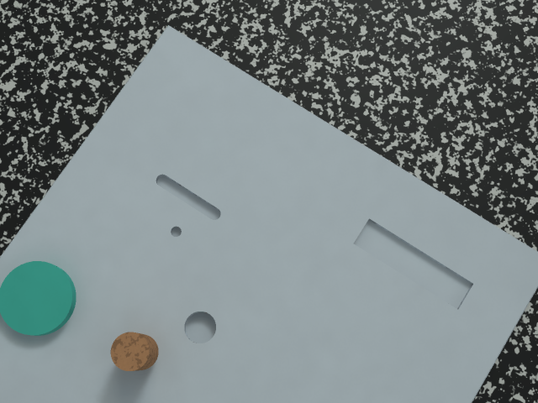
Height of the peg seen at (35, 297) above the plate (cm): 0.7
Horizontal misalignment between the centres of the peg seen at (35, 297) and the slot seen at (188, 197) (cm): 7.8
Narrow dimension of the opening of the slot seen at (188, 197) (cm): 0.6
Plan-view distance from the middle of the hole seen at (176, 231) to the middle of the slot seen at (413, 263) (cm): 10.6
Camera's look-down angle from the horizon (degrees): 78
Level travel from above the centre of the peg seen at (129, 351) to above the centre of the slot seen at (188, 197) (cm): 7.1
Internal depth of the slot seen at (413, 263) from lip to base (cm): 0.3
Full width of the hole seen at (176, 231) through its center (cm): 0.5
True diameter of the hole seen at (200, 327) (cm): 1.4
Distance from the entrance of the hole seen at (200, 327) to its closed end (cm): 0.6
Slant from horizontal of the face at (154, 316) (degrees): 0
